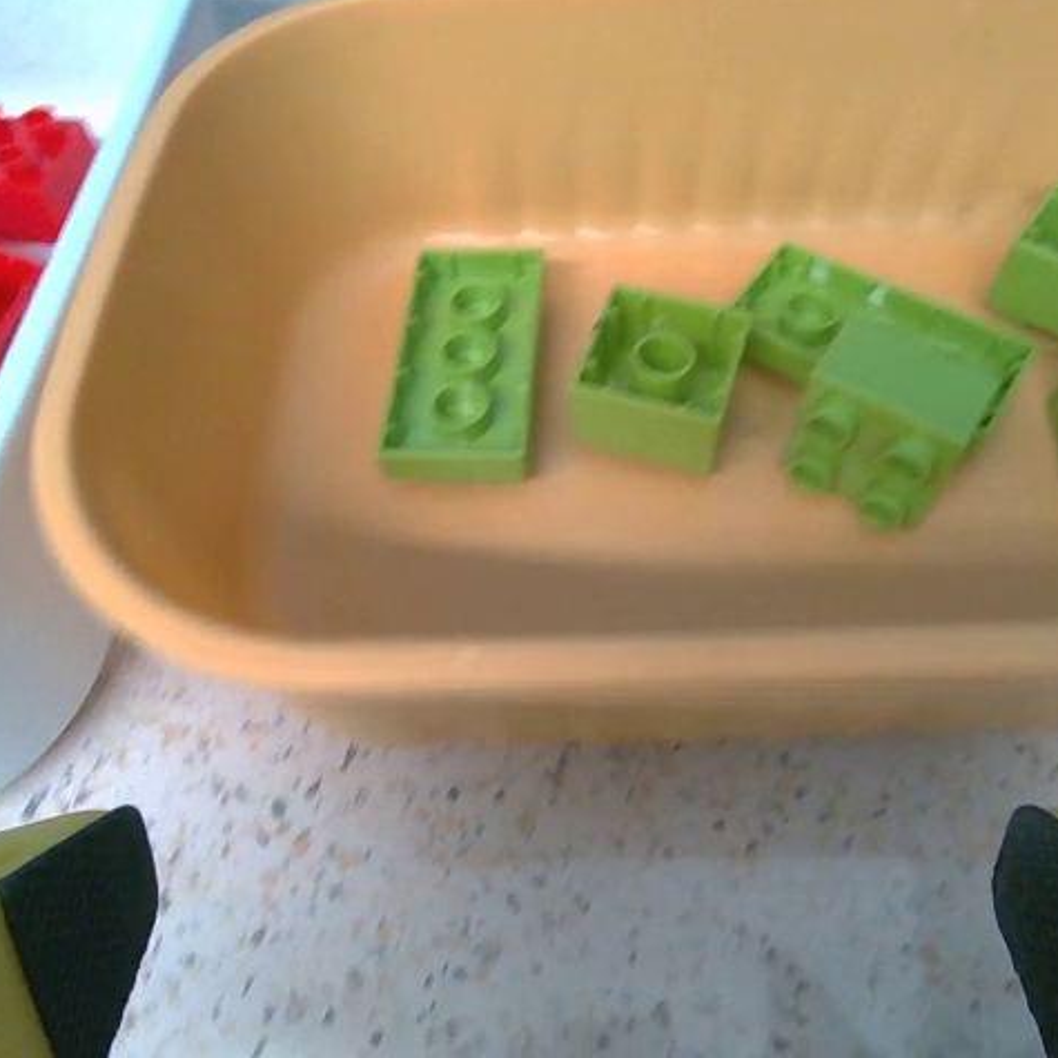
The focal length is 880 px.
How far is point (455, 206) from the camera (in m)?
0.209
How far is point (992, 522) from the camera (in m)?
0.185
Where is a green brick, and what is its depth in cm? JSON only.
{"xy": [459, 402], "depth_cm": 19.7}
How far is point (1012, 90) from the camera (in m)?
0.200
